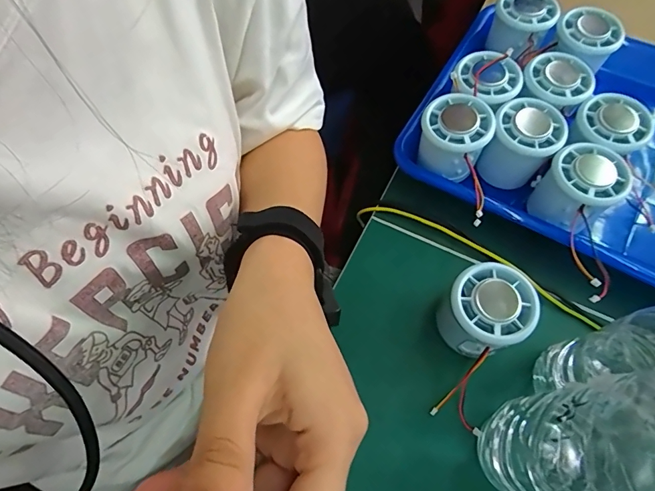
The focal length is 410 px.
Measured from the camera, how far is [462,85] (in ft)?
1.161

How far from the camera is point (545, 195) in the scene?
1.118 ft

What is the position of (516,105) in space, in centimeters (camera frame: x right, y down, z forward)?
(15.4, -11.3, 34.5)

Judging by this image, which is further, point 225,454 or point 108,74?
point 108,74

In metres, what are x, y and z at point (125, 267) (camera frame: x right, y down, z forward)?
(-0.108, 0.012, 0.217)

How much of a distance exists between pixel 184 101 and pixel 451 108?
0.220 m

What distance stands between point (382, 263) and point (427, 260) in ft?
0.127

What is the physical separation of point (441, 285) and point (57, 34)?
11.83 inches

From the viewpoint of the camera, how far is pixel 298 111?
0.320m

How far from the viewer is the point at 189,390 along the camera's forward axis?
36.9cm

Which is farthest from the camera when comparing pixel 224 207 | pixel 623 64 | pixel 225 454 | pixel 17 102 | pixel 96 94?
pixel 623 64

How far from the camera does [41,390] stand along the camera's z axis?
194 millimetres

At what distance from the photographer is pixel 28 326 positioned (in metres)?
0.181

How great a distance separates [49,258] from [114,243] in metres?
0.030

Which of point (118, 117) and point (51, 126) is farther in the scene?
point (118, 117)

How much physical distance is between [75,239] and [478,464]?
0.928ft

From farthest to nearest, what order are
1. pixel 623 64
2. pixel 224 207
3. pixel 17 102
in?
pixel 623 64 → pixel 224 207 → pixel 17 102

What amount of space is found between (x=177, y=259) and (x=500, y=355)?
0.249m

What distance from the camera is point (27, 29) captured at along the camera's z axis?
0.496ft

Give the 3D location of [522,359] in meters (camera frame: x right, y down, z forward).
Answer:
(0.150, 0.088, 0.315)

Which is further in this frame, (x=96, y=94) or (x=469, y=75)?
(x=469, y=75)

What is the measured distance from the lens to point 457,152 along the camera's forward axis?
33.2 centimetres

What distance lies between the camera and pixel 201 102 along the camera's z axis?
224mm
